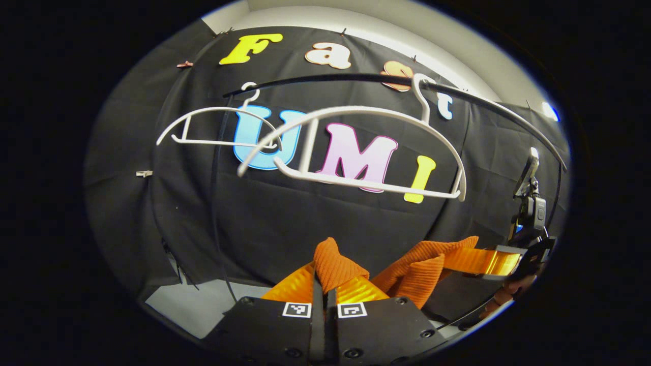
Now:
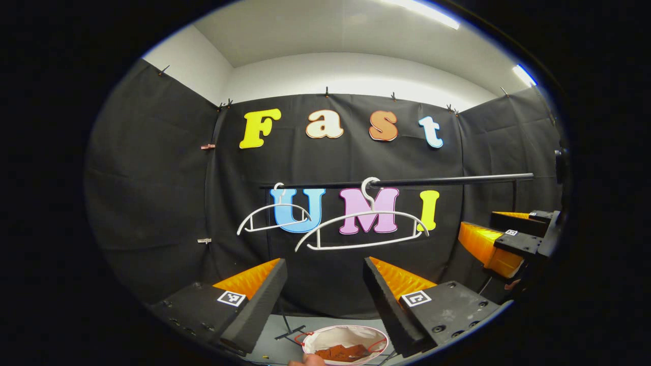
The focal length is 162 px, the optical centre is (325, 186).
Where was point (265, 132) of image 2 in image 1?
[256, 50]
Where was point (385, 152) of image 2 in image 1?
[391, 99]
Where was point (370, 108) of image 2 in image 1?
[387, 56]
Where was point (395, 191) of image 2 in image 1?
[394, 143]
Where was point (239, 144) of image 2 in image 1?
[220, 60]
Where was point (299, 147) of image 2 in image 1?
[291, 69]
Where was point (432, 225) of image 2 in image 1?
[419, 198]
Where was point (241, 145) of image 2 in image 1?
[221, 61]
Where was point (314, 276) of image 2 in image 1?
[268, 234]
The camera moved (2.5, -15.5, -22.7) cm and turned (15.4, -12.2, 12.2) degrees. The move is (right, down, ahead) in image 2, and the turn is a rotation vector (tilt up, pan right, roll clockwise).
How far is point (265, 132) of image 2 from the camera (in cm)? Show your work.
Same point in image 1: (256, 50)
Lens distortion: too large to triangulate
Estimated depth ≈ 99.0 cm
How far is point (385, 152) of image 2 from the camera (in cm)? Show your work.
Same point in image 1: (391, 99)
Lens distortion: too large to triangulate
Estimated depth ≈ 96.4 cm
